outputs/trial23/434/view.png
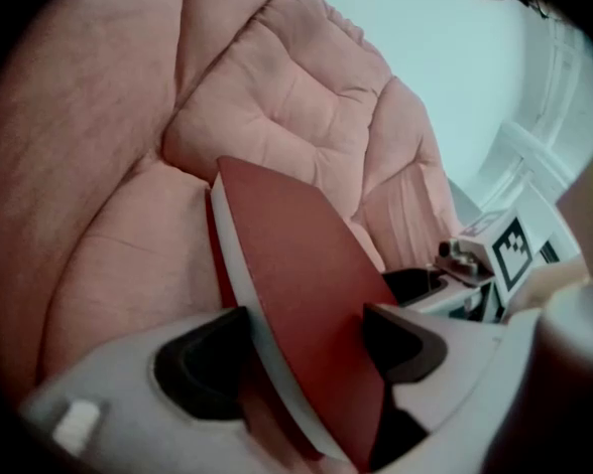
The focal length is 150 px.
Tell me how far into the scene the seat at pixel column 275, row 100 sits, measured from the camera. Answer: Measured from the camera, the seat at pixel column 275, row 100 is 19.6 cm away.
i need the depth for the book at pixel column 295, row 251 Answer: Looking through the camera, the book at pixel column 295, row 251 is about 10.1 cm away.
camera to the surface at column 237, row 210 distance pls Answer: Seen from the camera, the surface at column 237, row 210 lies at a depth of 9.7 cm.
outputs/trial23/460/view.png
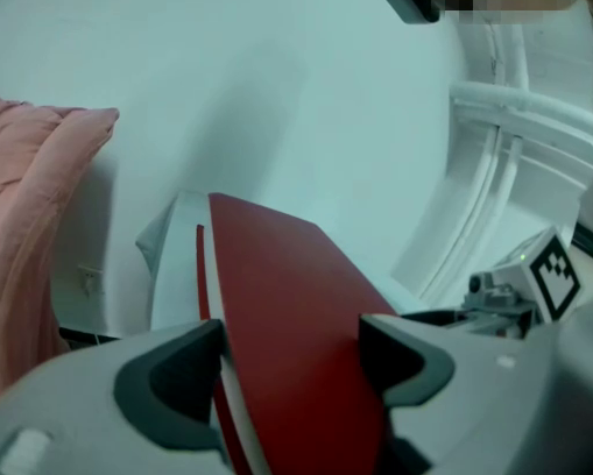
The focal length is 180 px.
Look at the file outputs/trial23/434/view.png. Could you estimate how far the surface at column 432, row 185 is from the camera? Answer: The camera is separated from the surface at column 432, row 185 by 23.4 cm.
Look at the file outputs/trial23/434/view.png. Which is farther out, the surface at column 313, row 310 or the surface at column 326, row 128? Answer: Comparing how far the surface at column 313, row 310 and the surface at column 326, row 128 are from the camera, the farther is the surface at column 326, row 128.
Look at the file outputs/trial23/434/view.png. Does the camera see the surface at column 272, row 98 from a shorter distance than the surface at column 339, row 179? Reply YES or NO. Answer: YES
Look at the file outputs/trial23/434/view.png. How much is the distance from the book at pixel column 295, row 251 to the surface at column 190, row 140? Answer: The Euclidean distance from the book at pixel column 295, row 251 to the surface at column 190, row 140 measures 17.2 cm.
